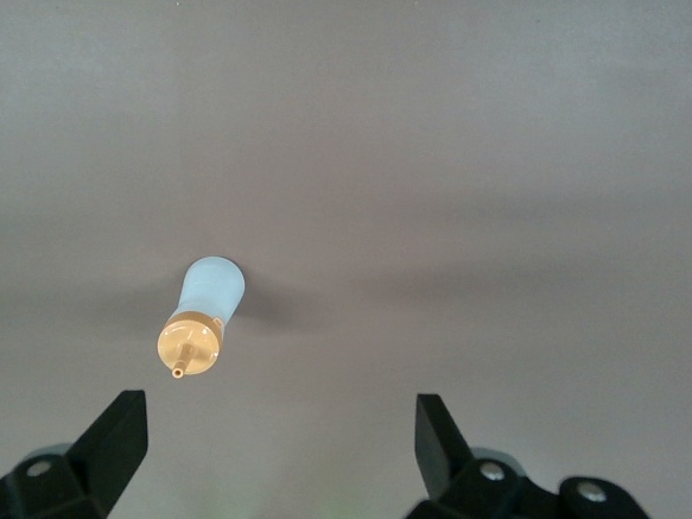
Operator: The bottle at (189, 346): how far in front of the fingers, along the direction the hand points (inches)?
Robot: 8.7 in or so.
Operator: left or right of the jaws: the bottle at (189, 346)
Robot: Pretty sure it's left.
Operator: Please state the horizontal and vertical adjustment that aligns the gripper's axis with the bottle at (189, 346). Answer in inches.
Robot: Go 3.7 in left and 2.4 in down.
